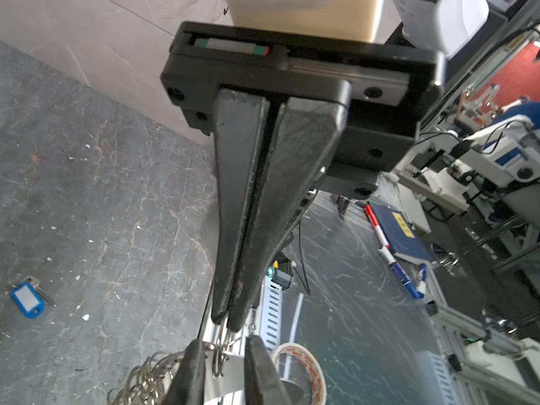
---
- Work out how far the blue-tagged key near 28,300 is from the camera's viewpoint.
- 29.8 centimetres.
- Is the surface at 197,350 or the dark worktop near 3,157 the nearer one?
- The surface at 197,350.
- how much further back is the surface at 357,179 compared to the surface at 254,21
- 3.8 centimetres.
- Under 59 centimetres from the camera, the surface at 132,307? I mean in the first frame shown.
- Yep.
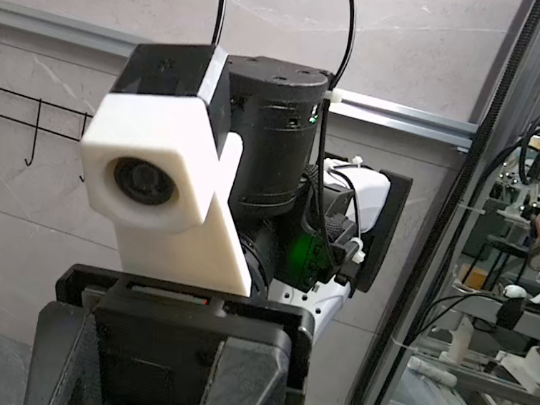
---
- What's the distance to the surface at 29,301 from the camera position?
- 76.0 centimetres.
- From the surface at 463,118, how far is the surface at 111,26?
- 50.2 centimetres.
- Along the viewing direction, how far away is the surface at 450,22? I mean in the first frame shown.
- 29.6 centimetres.
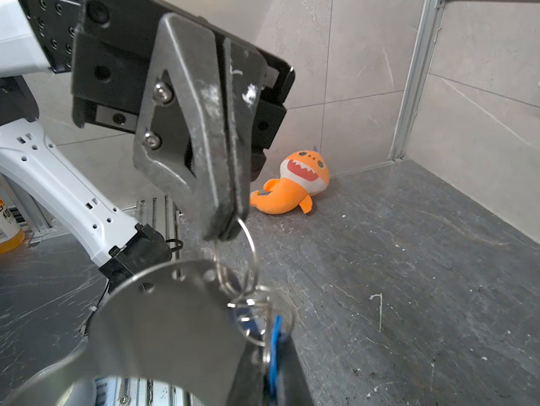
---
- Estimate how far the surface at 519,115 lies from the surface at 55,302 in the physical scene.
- 97.6 centimetres.
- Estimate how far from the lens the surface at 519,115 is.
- 57.1 centimetres.
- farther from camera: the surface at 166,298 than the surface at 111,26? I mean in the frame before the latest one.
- Nope.
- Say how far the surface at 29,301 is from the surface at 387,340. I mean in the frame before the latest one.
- 58.8 centimetres.
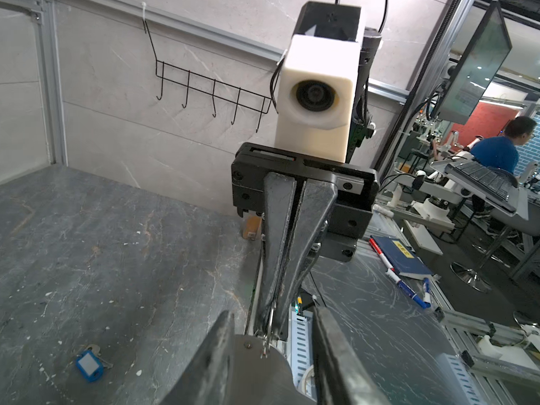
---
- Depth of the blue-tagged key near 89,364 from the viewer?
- 38.0 centimetres.
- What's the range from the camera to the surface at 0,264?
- 46.9 centimetres.
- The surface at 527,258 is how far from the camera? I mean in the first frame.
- 297.3 centimetres.
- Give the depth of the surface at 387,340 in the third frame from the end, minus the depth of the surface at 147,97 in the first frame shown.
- 11.0 centimetres.
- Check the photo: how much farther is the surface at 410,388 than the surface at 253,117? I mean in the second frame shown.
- 87.7 centimetres.
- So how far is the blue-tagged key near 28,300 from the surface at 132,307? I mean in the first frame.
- 12.6 centimetres.
